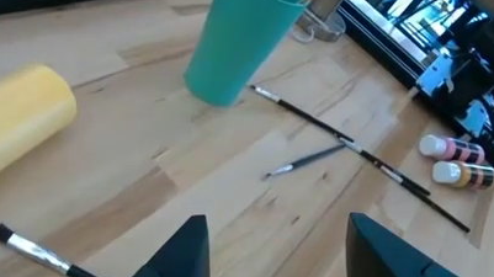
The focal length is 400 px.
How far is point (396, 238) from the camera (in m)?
0.086
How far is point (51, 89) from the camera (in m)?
0.273
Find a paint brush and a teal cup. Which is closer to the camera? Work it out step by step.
Paint brush: at (41, 255), depth ~ 24.8 cm
Teal cup: at (254, 12), depth ~ 32.3 cm
Compare the depths: 24.8 < 32.3
Closer to the camera: paint brush
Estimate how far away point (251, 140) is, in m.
0.402
